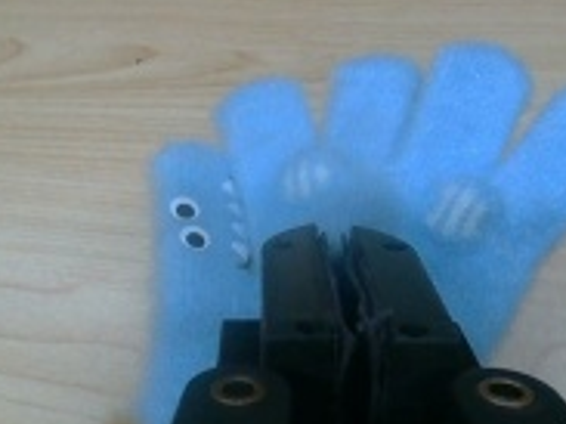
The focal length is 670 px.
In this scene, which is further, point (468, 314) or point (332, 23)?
point (332, 23)

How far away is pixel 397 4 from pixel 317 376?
0.644 feet

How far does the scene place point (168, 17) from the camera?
25.2 cm

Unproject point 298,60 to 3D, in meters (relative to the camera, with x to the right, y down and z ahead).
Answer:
(0.005, -0.052, 0.237)

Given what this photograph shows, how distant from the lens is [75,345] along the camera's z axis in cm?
18.3

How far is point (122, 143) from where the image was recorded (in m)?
0.221

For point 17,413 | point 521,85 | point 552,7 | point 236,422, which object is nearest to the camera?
point 236,422

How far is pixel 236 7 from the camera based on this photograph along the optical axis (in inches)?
9.96

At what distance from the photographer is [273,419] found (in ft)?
0.225

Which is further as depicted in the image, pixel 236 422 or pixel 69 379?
pixel 69 379

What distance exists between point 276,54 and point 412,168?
0.227 ft

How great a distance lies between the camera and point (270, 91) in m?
0.227

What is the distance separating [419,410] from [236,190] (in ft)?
0.424

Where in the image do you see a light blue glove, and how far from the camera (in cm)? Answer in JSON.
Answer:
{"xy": [415, 147], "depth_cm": 20.6}

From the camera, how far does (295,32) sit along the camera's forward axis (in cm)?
24.5

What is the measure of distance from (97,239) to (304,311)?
0.127 meters

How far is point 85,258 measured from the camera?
19.8cm

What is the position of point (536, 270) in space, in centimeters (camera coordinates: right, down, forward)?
(7.1, 1.7, 18.9)
